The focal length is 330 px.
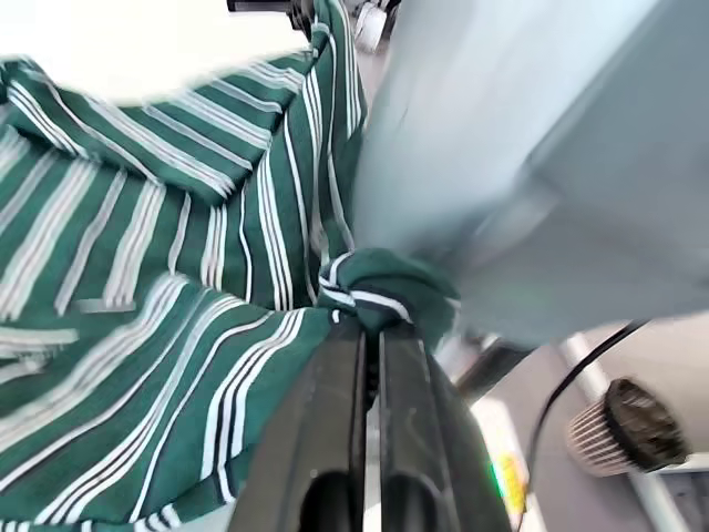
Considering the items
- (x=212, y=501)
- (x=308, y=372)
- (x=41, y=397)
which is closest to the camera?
(x=308, y=372)

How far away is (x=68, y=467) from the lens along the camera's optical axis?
0.402 feet

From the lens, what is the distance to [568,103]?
0.09m

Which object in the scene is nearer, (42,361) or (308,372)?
(308,372)

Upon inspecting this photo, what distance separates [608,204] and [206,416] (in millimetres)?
143

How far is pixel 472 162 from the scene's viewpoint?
0.11m

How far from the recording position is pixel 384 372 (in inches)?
2.68

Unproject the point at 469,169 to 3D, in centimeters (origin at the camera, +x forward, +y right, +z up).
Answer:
(11.4, 3.6, 4.1)

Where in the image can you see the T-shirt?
[143, 277]

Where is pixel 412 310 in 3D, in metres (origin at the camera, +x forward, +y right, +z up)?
(0.087, 0.013, -0.006)

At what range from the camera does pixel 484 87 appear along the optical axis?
10.0 cm

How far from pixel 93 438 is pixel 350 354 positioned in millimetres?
127

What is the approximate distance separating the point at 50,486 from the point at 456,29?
0.20 meters

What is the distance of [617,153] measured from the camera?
95 mm

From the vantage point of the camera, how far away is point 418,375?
6.8 centimetres

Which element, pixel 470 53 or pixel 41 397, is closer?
pixel 470 53

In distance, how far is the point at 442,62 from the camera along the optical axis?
0.350 ft

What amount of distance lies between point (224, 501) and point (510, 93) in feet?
0.47
